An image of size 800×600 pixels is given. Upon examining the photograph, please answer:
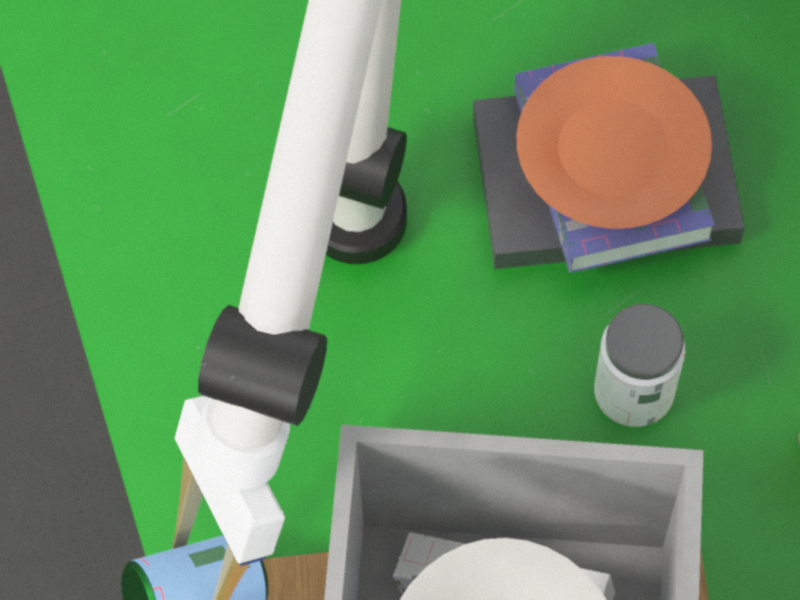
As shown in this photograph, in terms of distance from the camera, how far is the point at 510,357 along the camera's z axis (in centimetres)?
223.5

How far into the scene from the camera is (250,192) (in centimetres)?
231.0

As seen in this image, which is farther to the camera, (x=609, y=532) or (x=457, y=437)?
(x=609, y=532)

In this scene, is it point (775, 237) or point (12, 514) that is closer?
point (775, 237)

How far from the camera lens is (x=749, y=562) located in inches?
84.66

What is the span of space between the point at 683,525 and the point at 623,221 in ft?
1.21

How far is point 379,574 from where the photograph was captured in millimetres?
2146

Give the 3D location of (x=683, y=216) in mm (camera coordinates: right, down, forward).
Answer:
(265, -78, 2218)

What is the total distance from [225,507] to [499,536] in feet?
1.10

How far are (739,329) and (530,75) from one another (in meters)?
0.31

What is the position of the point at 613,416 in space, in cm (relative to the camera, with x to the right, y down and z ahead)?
(19.7, 10.8, 219.4)

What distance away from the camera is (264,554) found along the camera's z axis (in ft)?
6.33

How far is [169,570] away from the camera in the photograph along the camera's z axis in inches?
79.66

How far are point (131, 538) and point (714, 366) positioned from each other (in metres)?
1.17

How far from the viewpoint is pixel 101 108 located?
7.709ft

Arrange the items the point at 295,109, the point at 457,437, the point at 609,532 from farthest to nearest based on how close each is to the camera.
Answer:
the point at 609,532 → the point at 457,437 → the point at 295,109

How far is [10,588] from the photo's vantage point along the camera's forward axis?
3134 millimetres

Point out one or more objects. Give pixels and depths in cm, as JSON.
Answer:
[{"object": "jar", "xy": [639, 365], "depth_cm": 209.4}]
